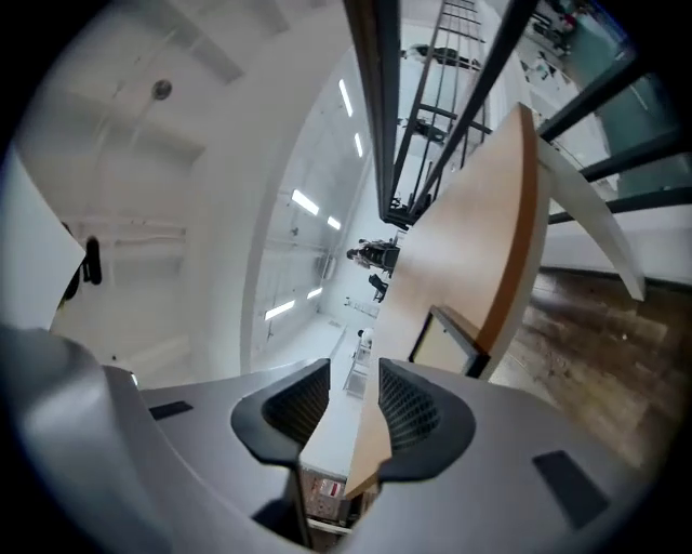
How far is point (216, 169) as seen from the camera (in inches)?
62.07

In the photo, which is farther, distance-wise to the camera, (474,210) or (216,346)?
(216,346)

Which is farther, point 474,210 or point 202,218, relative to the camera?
point 202,218

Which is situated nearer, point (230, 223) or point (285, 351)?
point (230, 223)

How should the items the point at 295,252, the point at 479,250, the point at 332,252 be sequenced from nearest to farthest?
the point at 479,250 < the point at 295,252 < the point at 332,252

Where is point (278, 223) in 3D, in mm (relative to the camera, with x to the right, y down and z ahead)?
(-1883, -1465, 3968)

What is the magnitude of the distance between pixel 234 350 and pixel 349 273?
5.088 meters

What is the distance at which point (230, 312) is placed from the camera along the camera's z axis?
177.6 cm

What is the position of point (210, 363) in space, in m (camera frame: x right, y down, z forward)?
(-2.251, 1.347, 1.986)

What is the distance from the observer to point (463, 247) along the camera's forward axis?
9.37 inches

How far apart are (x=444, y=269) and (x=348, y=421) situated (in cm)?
419.6

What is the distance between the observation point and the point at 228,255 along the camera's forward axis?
1683 millimetres

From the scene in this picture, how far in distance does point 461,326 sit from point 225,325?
8.175ft

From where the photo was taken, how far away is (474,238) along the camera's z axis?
206mm

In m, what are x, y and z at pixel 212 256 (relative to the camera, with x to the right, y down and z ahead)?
(-1.763, -0.286, 1.725)

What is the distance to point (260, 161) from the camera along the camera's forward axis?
1.493 m

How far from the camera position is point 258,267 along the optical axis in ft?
6.091

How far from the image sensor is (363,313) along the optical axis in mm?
6640

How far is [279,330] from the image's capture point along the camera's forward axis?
5.008 meters

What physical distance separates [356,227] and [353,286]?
7.730ft

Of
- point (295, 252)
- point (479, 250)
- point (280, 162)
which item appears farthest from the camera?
point (295, 252)

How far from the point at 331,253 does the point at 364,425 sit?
6.400 metres

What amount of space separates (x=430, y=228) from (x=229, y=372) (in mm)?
2983
